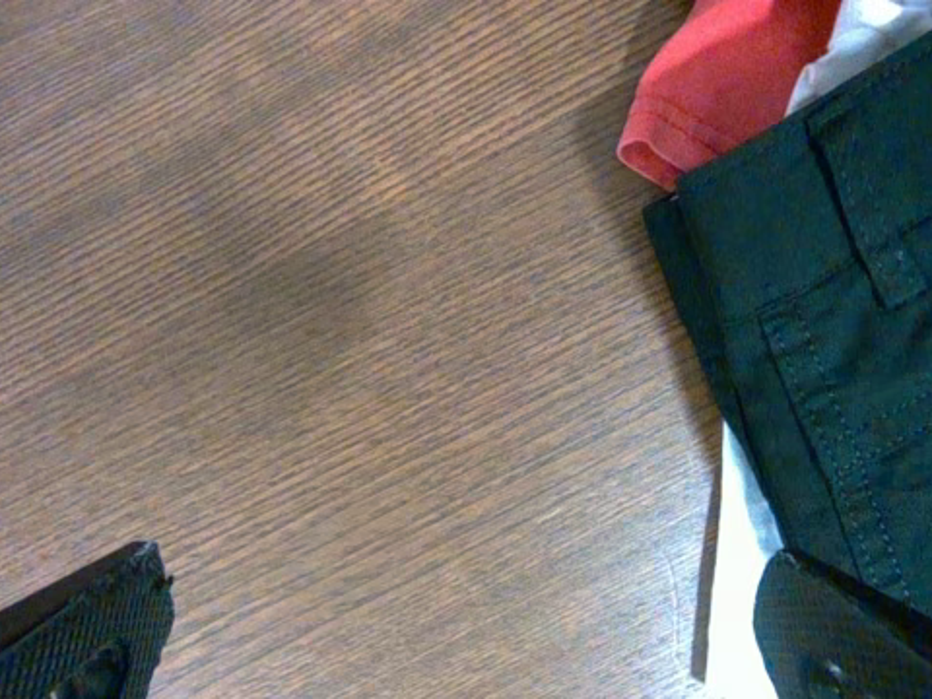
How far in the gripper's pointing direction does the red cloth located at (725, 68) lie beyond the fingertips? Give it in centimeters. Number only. 12.4
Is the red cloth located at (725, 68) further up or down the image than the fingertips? up
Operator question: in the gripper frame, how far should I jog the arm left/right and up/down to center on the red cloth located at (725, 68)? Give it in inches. 2.9 right, 2.7 up
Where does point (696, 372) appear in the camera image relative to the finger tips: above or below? above
